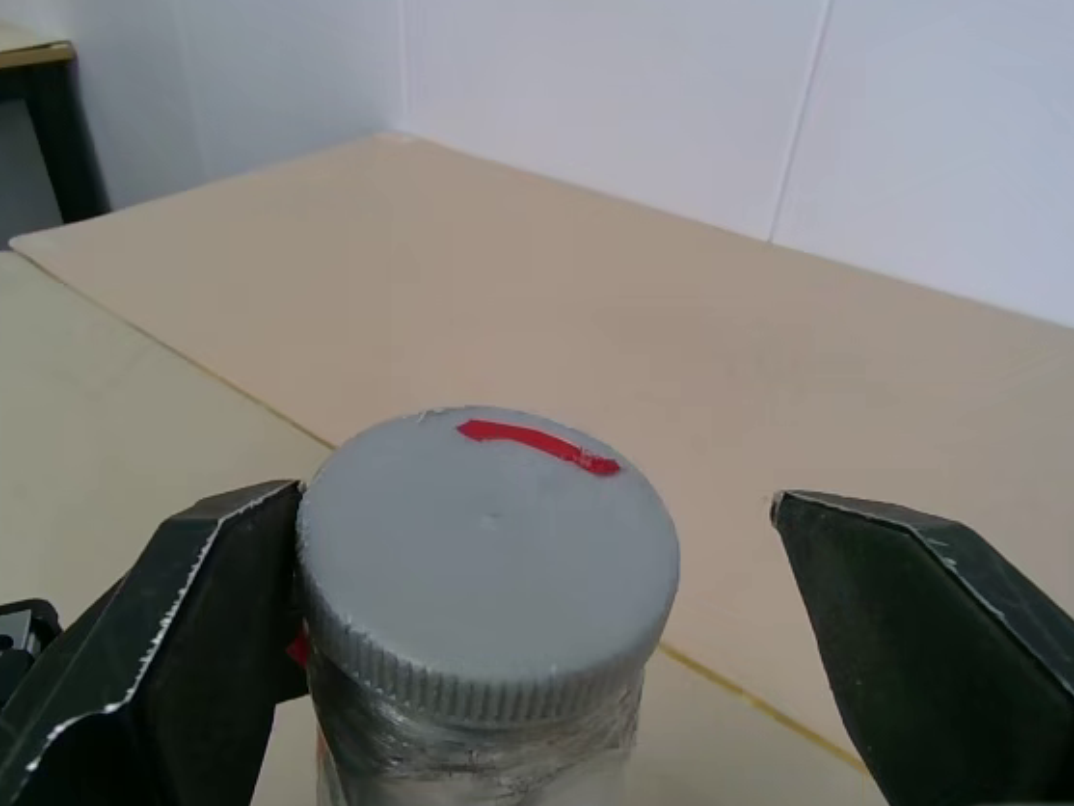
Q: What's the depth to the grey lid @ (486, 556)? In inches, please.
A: 3.1 in
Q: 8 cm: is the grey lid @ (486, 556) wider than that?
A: No
